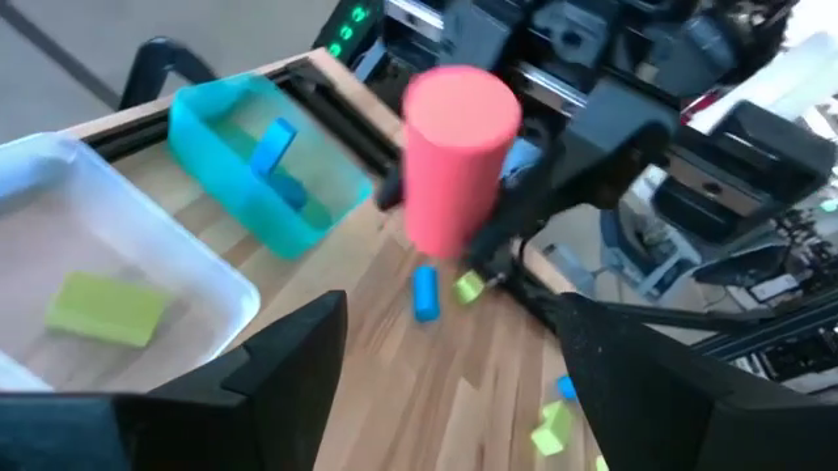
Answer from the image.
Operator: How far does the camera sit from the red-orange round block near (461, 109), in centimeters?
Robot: Its depth is about 12.3 cm.
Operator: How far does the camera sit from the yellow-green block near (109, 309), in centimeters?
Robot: Its depth is about 28.3 cm.
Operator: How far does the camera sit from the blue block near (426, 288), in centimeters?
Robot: Its depth is about 51.7 cm.
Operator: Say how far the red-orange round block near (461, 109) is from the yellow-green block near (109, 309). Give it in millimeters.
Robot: About 287 mm apart.
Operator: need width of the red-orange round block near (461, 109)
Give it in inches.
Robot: It's about 1.3 in across.
